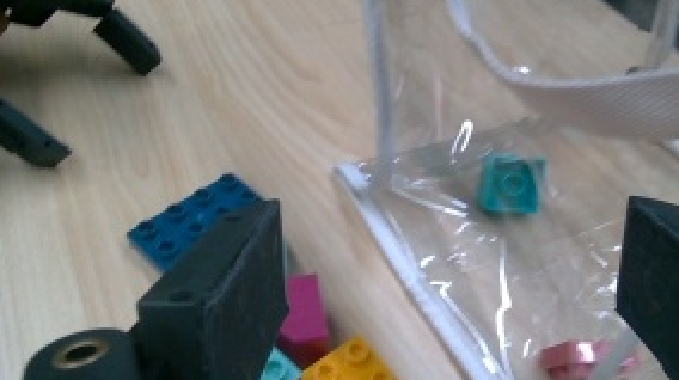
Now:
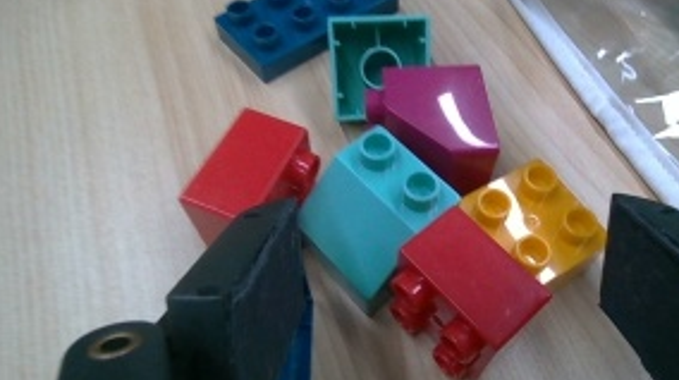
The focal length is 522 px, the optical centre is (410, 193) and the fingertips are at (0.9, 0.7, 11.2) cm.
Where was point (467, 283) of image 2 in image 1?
out of view
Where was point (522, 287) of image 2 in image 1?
out of view
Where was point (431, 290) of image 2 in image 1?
out of view
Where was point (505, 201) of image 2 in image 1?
[333, 370]
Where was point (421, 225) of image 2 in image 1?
out of view
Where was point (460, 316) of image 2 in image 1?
out of view
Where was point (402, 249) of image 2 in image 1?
out of view
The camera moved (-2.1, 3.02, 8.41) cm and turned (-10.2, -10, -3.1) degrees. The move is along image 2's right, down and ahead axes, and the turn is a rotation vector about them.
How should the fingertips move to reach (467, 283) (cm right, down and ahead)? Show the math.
Same point in image 1: out of view, so can't triangulate
Depth ≈ 11.6 cm
Right of the camera = (x − centre x) × depth ÷ focal length = (467 − 410) × 11.6 ÷ 522 = 1.3 cm
Down from the camera = (y − centre y) × depth ÷ focal length = (283 − 193) × 11.6 ÷ 522 = 2.0 cm
From the fingertips = (right, down, depth) − fingertips = (1.3, 2.0, 11.6) − (0.9, 0.7, 11.2) = (0.4, 1.3, 0.4) cm
Would closing now pinch that exact spot? maybe
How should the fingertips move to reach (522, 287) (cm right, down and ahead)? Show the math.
Same point in image 1: out of view, so can't triangulate
Depth ≈ 11.6 cm
Right of the camera = (x − centre x) × depth ÷ focal length = (522 − 410) × 11.6 ÷ 522 = 2.5 cm
Down from the camera = (y − centre y) × depth ÷ focal length = (287 − 193) × 11.6 ÷ 522 = 2.1 cm
From the fingertips = (right, down, depth) − fingertips = (2.5, 2.1, 11.6) − (0.9, 0.7, 11.2) = (1.6, 1.4, 0.4) cm
Would closing now pinch that exact spot? maybe
